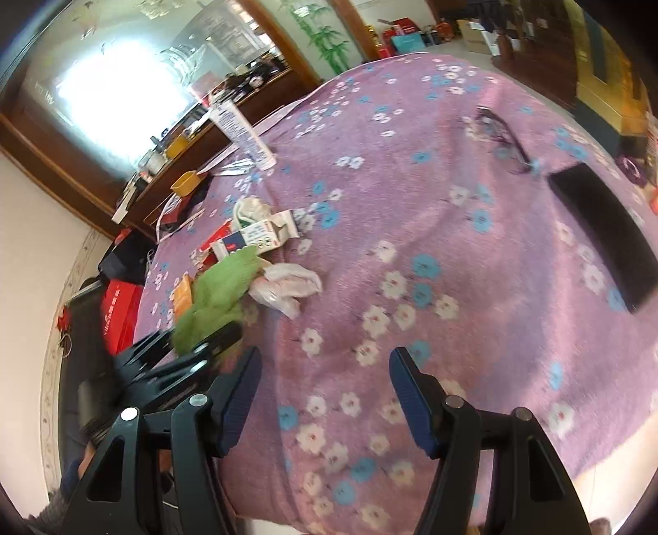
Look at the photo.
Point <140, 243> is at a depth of 46.5 in.
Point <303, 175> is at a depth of 14.6 in.
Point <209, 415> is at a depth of 2.7 in.
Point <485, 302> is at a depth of 6.6 in.
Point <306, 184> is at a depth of 14.0 in.
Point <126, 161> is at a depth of 37.6 in.
